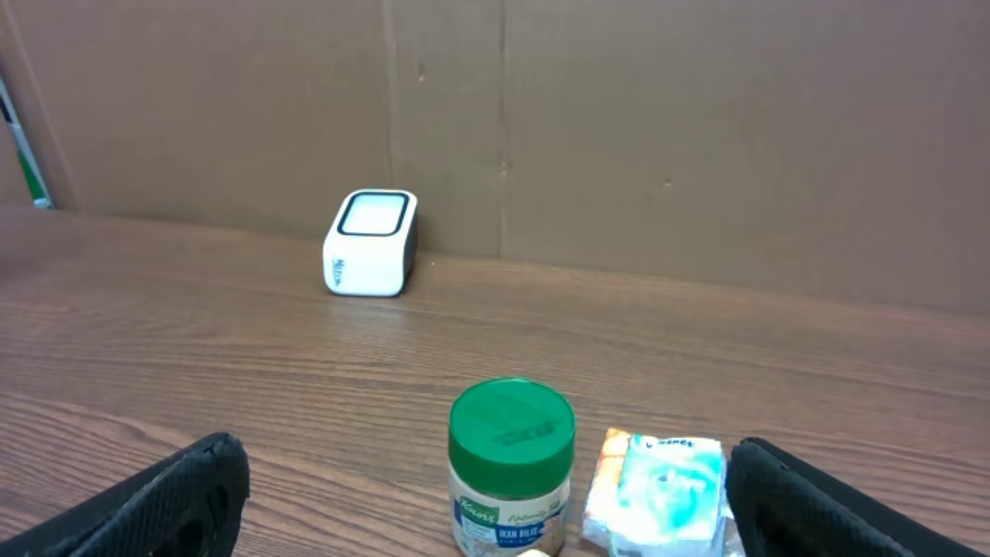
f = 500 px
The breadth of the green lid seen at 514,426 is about 6.2 cm.
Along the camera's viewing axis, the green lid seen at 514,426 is 25.4 cm out.
